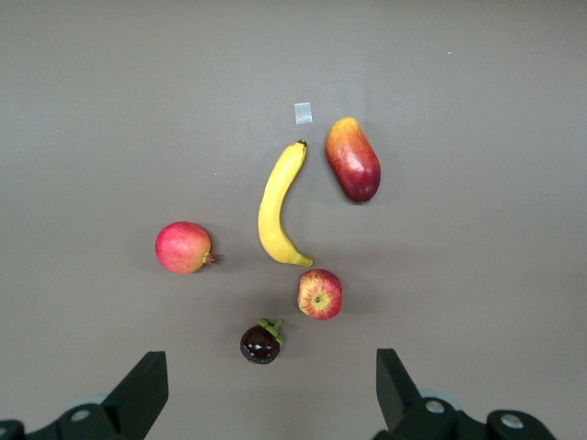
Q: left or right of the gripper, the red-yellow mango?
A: Right
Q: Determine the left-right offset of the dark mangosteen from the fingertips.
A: 4.2 centimeters left
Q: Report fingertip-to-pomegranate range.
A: Roughly 36.3 centimeters
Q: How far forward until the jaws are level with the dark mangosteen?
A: Roughly 35.7 centimeters
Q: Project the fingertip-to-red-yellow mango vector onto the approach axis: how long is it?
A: Roughly 33.2 centimeters
